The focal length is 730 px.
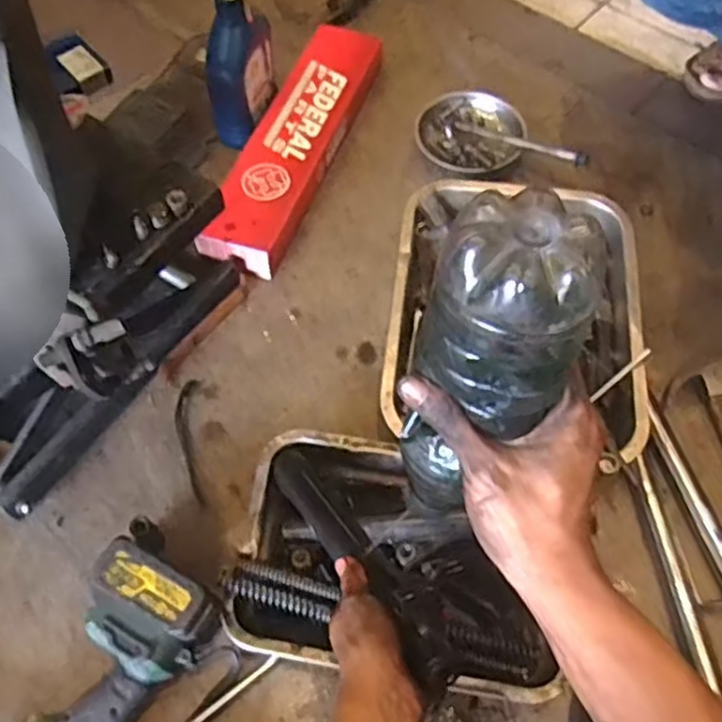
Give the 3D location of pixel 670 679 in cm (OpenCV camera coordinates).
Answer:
(14.4, 14.8, 33.7)

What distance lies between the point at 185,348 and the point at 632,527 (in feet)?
1.76

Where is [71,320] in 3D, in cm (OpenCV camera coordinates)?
(-23.7, -3.3, 59.4)

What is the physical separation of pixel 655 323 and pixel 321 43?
25.78 inches

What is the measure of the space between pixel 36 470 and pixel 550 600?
1.962 ft

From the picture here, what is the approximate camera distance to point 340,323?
0.89 metres

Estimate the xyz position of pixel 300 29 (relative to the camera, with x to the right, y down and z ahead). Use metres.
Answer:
(-0.102, -0.561, 1.229)

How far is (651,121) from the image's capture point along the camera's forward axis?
1.08m

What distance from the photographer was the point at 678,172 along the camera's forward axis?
103.6 centimetres

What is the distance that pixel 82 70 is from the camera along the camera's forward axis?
66.0 centimetres

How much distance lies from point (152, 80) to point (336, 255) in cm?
47.6

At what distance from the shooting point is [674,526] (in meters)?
0.75

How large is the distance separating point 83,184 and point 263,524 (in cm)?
35.8

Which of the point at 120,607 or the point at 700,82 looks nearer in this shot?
the point at 120,607

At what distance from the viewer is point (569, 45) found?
1.19 metres

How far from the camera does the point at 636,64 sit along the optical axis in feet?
3.89

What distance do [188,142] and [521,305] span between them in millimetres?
890

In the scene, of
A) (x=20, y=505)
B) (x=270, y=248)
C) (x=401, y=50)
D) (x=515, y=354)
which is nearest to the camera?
(x=515, y=354)

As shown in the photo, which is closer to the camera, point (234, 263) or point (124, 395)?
point (124, 395)

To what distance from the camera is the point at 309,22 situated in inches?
49.01

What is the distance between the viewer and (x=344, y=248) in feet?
3.15

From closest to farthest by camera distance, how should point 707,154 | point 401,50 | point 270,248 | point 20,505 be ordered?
point 20,505, point 270,248, point 707,154, point 401,50

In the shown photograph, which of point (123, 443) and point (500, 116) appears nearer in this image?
point (123, 443)
